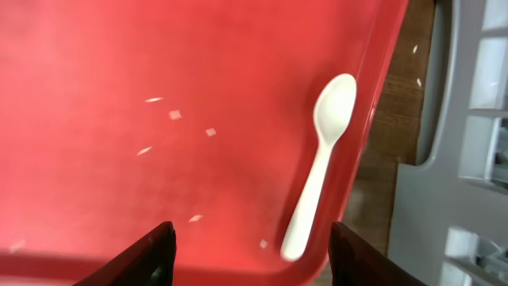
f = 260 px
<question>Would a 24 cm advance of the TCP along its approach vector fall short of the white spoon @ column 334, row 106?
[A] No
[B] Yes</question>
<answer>A</answer>
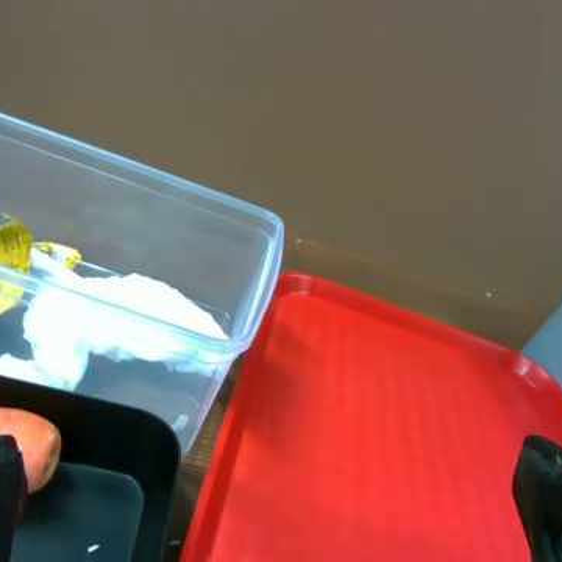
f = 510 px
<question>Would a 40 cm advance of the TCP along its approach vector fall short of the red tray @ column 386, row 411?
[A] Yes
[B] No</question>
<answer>B</answer>
